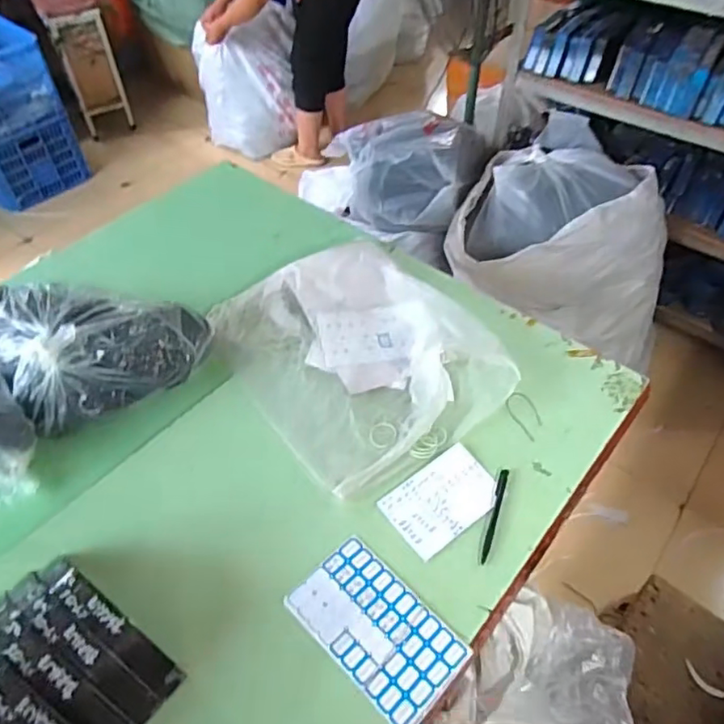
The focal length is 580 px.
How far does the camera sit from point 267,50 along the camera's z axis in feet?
7.451

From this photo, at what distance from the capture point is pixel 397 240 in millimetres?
1890

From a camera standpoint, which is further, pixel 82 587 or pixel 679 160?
pixel 679 160

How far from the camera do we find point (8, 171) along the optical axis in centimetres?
225.1

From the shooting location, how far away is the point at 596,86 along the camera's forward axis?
1536mm

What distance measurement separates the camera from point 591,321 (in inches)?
61.63

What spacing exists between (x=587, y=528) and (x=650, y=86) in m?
1.135

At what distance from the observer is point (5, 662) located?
0.572 metres

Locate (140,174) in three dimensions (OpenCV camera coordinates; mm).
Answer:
(-957, -807, 2503)

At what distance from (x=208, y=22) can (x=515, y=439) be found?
203.0 cm

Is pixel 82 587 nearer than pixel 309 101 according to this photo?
Yes

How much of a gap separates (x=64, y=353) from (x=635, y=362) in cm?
145.6

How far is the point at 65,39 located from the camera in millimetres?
2310

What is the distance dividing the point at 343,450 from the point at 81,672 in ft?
1.346

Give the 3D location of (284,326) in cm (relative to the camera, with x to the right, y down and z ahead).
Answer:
(-13.2, -6.1, 97.9)

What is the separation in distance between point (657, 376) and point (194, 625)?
1537 millimetres

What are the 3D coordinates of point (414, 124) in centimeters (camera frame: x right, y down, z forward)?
(16.0, -71.9, 175.2)

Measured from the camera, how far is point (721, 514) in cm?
164.3

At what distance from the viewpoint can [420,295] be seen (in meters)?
1.020

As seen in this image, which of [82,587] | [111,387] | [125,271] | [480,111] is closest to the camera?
[82,587]

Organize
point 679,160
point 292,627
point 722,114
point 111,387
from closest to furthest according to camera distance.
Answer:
point 292,627, point 111,387, point 722,114, point 679,160

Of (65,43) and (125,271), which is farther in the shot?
(65,43)

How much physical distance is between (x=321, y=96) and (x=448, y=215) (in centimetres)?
98.2
